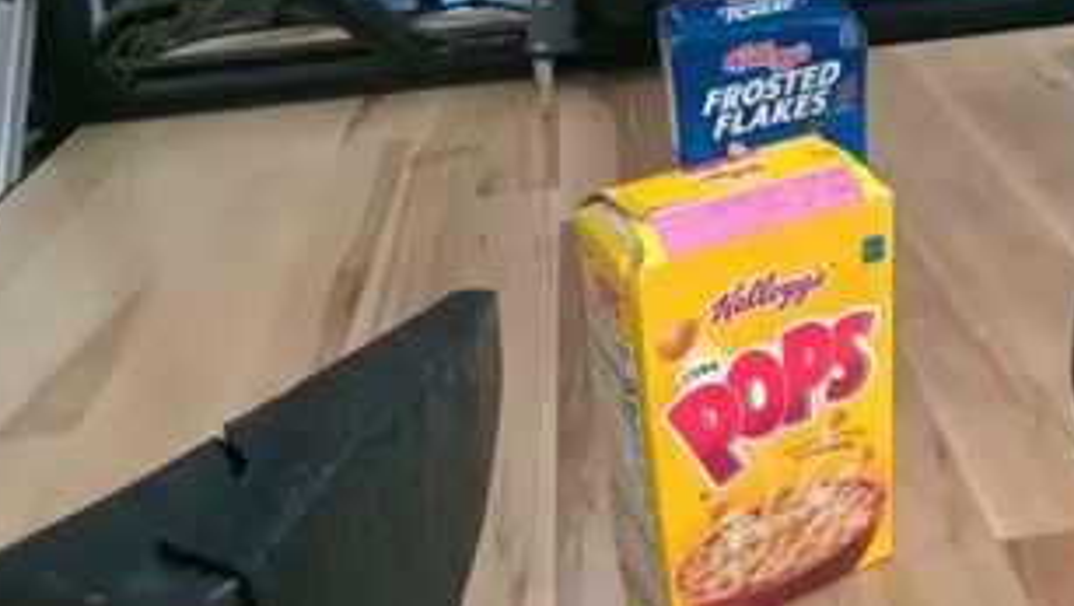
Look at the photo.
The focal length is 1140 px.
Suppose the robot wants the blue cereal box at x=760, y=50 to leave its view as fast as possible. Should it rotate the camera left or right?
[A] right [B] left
[B] left
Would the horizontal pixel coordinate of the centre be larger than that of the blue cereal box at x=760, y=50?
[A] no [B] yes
[A] no
